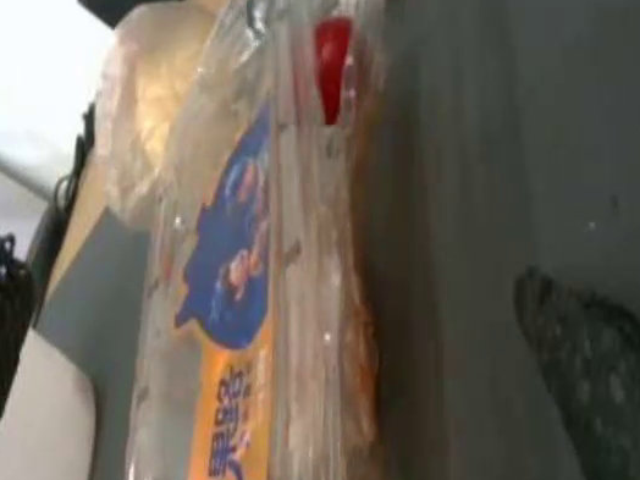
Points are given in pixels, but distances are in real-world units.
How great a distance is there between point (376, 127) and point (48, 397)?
247mm

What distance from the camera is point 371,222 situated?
20.4cm

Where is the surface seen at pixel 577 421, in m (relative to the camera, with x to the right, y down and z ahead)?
(0.046, 0.025, 0.114)

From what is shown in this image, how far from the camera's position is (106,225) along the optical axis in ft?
1.79

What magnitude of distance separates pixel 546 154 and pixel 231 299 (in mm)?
85

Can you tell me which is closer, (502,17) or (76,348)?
(502,17)

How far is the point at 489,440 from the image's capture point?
142 millimetres

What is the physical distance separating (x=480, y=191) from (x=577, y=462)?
0.07 meters

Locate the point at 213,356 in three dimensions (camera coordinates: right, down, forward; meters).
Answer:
(-0.030, 0.024, 0.161)

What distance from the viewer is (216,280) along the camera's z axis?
0.17 meters

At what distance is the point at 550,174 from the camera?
0.16 meters

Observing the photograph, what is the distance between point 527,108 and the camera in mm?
170

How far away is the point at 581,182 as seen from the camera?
5.82 inches

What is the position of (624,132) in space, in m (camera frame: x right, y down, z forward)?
(0.067, -0.017, 0.144)

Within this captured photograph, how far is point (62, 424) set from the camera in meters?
0.35

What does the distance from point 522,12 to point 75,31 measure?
0.77m

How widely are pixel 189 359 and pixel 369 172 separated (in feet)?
0.28

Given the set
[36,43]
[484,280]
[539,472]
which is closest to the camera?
[539,472]

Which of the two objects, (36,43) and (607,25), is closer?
(607,25)

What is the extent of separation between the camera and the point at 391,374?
0.569 ft

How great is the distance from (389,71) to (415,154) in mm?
41

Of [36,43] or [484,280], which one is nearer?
[484,280]

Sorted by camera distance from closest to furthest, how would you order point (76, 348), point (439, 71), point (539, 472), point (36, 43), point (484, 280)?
point (539, 472) → point (484, 280) → point (439, 71) → point (76, 348) → point (36, 43)
